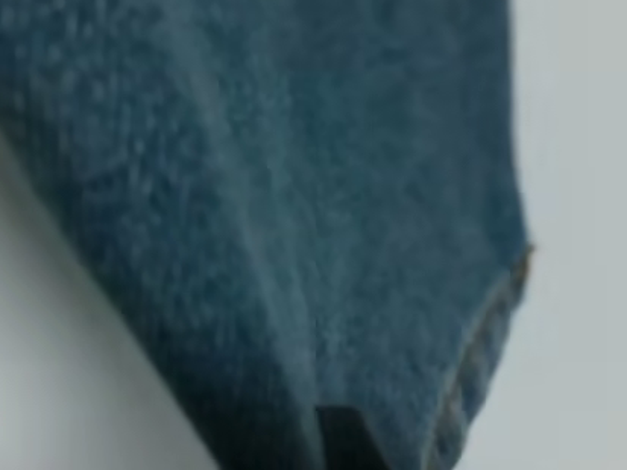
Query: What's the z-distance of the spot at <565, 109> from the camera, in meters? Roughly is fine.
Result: 0.23
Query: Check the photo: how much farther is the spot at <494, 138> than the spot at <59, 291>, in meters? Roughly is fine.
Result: 0.03
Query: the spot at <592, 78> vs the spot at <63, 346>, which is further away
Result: spot at <592, 78>
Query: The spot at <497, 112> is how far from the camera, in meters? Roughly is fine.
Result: 0.22
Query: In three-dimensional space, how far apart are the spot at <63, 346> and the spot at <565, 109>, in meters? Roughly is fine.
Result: 0.13
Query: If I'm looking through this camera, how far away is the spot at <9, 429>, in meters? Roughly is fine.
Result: 0.20
